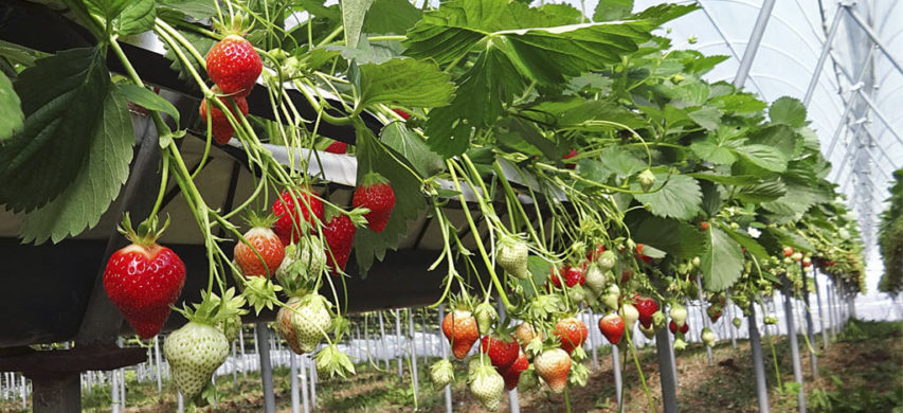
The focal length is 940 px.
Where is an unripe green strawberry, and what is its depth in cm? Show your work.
Pixel: (195, 356)
Edges: (182, 394), (205, 324)
Size in the image = √((205 - 182)² + (394 - 324)²) = 74 px
Real size ≈ 3.1 cm
Distance = focal length × real size / size in the image = 940 × 3.1 / 74 = 39.4 cm
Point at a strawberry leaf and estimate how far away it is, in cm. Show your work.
Pixel: (89, 180)
Edges: (41, 243), (127, 107)
Size in the image = √((127 - 41)² + (243 - 107)²) = 161 px
Real size ≈ 6.6 cm
Distance = focal length × real size / size in the image = 940 × 6.6 / 161 = 38.5 cm
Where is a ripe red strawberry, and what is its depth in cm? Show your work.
Pixel: (144, 279)
Edges: (142, 223), (147, 338)
Size in the image = √((147 - 142)² + (338 - 223)²) = 115 px
Real size ≈ 5.1 cm
Distance = focal length × real size / size in the image = 940 × 5.1 / 115 = 41.7 cm
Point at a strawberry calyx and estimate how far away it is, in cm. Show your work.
Pixel: (215, 308)
Edges: (176, 310), (244, 302)
Size in the image = √((244 - 176)² + (310 - 302)²) = 68 px
Real size ≈ 3.0 cm
Distance = focal length × real size / size in the image = 940 × 3.0 / 68 = 41.5 cm
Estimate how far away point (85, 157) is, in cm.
38.7
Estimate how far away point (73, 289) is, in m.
0.561
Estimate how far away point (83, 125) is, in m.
0.378
